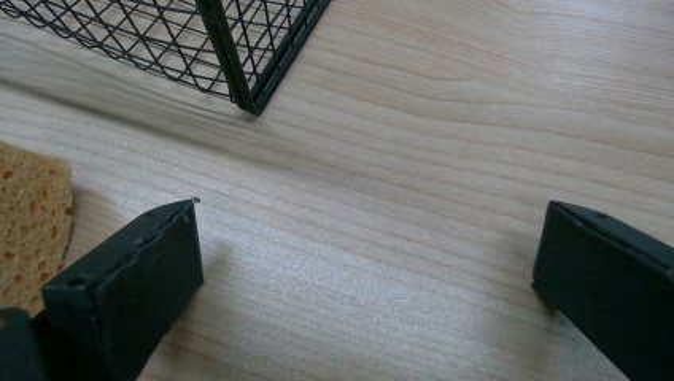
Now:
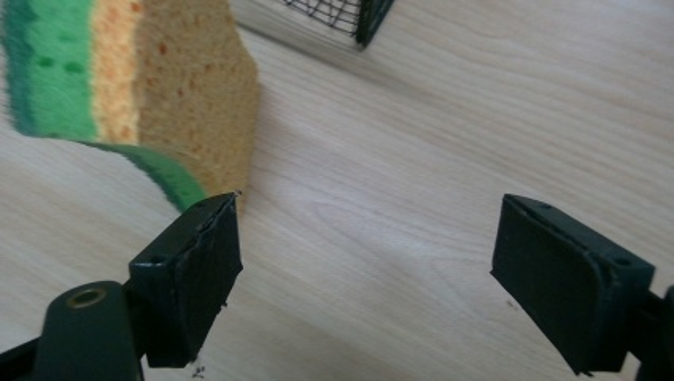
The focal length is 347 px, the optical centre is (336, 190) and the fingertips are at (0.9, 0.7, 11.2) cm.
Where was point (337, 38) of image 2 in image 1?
[217, 107]
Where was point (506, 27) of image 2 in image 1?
[468, 65]
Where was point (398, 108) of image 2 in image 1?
[311, 204]
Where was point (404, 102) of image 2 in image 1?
[321, 193]
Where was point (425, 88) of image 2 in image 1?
[355, 166]
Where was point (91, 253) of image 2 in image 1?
out of view
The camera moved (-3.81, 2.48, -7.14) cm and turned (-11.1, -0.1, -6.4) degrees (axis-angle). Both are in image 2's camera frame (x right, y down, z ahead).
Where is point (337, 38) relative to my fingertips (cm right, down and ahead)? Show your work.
Same point in image 1: (217, 107)
Lens distortion: small
With the camera's turn undone = (217, 107) rotated by (11.1, 0.1, 6.4) degrees = (224, 18)
Disparity in x = 224 − 337 = -113 px
Pixels from centre = 224 − 336 = -112 px
Depth = (focal length × move right − pixels from centre × move ahead) / disparity = (347 × (-3.81) − (-112) × (-7.14)) / (-113) = (-1322.07 − 799.68) / (-113) = -2121.75 / (-113) = 18.8 cm
Right of the camera = (x − centre x) × depth / focal length = (337 − 336) × 18.8 / 347 = 0.1 cm
Down from the camera = (y − centre y) × depth / focal length = (38 − 190) × 18.8 / 347 = -8.2 cm
Offset = (right, down, depth) − fingertips = (0.1, -8.2, 18.8) − (0.9, 0.7, 11.2) = (-0.8, -8.9, 7.6) cm
Between the fingers? no
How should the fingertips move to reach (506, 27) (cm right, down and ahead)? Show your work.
Same point in image 1: (468, 65)
Lens distortion: small
With the camera's turn undone = (468, 65) rotated by (11.1, 0.1, 6.4) degrees = (499, 0)
Disparity in y = 0 − 27 = -27 px
Pixels from centre = 0 − 190 = -190 px
Depth = (focal length × move down − pixels from centre × move ahead) / disparity = (347 × 2.48 − (-190) × (-7.14)) / (-27) = (860.56 − 1356.6) / (-27) = -496.04 / (-27) = 18.4 cm
Right of the camera ≈ 9.2 cm
Down from the camera ≈ -8.8 cm
Offset = (right, down, depth) − fingertips = (9.2, -8.8, 18.4) − (0.9, 0.7, 11.2) = (8.3, -9.5, 7.2) cm
Between the fingers? no
